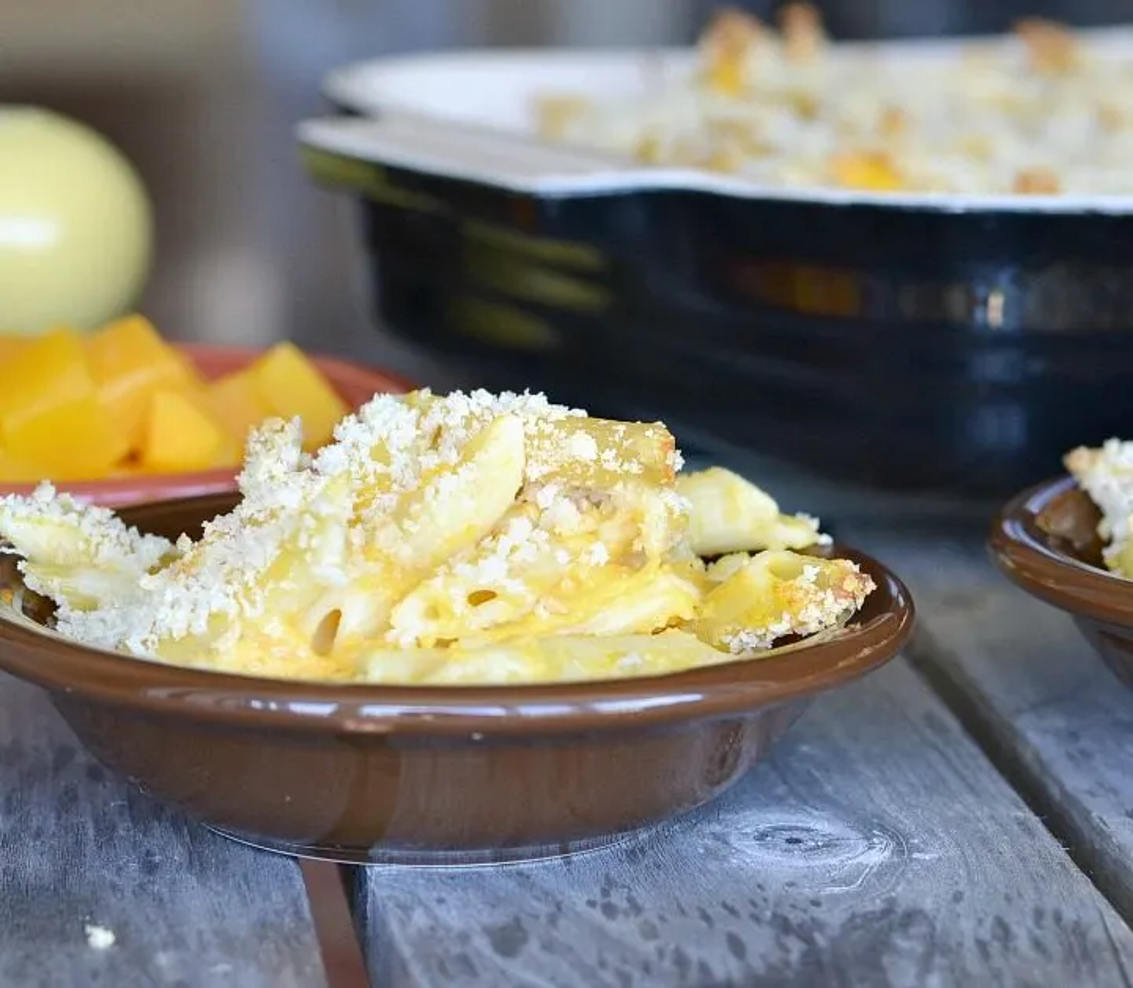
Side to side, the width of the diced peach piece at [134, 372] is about 2 cm.
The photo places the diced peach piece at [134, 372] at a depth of 52 cm.
